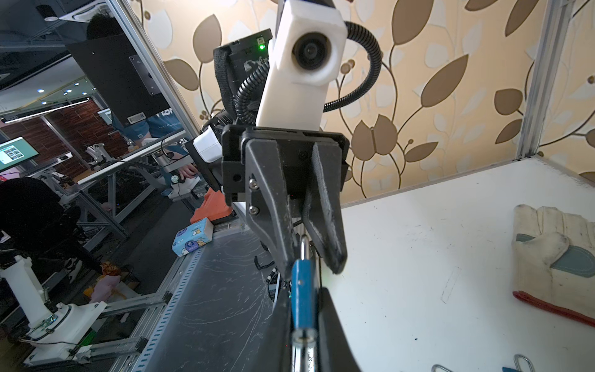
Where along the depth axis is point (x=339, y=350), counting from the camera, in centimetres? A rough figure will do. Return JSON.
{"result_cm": 6}
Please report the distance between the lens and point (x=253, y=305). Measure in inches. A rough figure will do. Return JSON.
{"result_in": 22}
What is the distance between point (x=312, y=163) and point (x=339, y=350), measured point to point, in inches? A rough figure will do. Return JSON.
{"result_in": 5}
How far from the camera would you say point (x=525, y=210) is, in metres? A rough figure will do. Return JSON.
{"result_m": 0.50}
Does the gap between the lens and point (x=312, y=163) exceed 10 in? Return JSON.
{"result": false}
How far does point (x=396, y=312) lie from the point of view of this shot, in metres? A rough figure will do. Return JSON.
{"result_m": 0.44}
